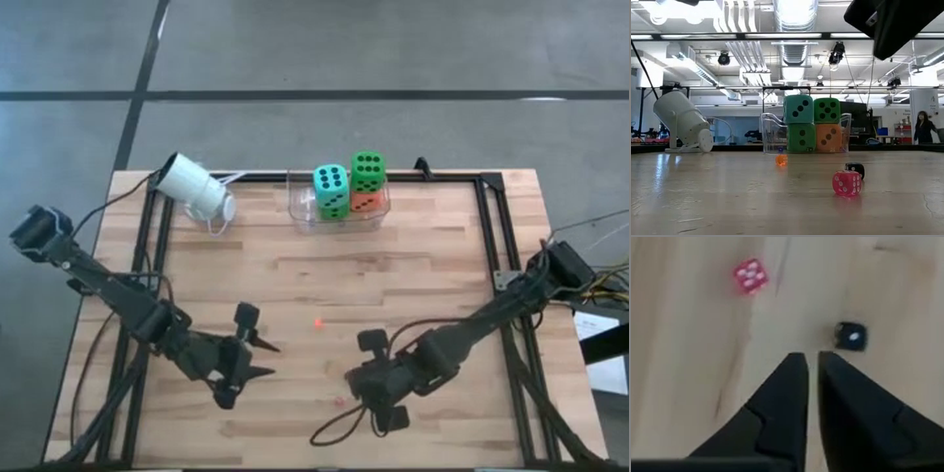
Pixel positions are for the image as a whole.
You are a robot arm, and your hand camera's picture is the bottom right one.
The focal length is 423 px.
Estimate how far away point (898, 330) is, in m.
0.215
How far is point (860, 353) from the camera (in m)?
0.213
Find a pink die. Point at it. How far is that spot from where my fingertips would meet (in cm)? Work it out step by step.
Where the fingertips would meet: pixel (818, 378), depth: about 10.9 cm
Pink die: pixel (750, 276), depth: about 20.2 cm
Forward = object depth - fingertip depth = 20.2 - 10.9 = 9.3 cm
Right of the fingertips: about -2.4 cm
Down from the fingertips: about -3.3 cm
Total distance = sqrt(forward^2 + right^2 + down^2) = sqrt(9.3^2 + (-2.4)^2 + (-3.3)^2) = 10.2 cm
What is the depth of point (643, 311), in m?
0.210
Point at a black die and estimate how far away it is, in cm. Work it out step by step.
Position in the image: (850, 337)
Edges: (834, 334), (866, 339)
Size in the image = sqrt((866 - 834)^2 + (339 - 334)^2) = 32 px
Real size: about 1.5 cm
Distance from the camera = focal length * real size / size in the image = 423 * 1.5 / 32 = 19.8 cm
